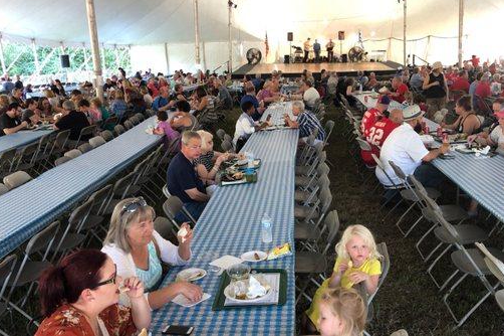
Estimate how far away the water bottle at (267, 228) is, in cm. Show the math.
Endpoints: (266, 213), (267, 243)
Real span ≈ 23.2 cm
Span in the image = sqrt((267 - 266)^2 + (243 - 213)^2) = 30 px
Focal length ≈ 460 px
Depth = focal length * real span / span in the image = 460 * 23.2 / 30 = 355.7 cm
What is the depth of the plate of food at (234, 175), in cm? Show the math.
Endpoints: (221, 176), (244, 176)
Real span ≈ 26.8 cm
Span in the image = 244 - 221 = 23 px
Depth = focal length * real span / span in the image = 460 * 26.8 / 23 = 536.0 cm
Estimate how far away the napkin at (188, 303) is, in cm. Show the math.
Endpoints: (171, 300), (209, 298)
Real span ≈ 22.7 cm
Span in the image = sqrt((209 - 171)^2 + (300 - 298)^2) = 38 px
Depth = focal length * real span / span in the image = 460 * 22.7 / 38 = 274.8 cm
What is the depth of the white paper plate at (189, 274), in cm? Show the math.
Endpoints: (176, 274), (206, 274)
Real span ≈ 20.0 cm
Span in the image = 206 - 176 = 30 px
Depth = focal length * real span / span in the image = 460 * 20.0 / 30 = 306.7 cm
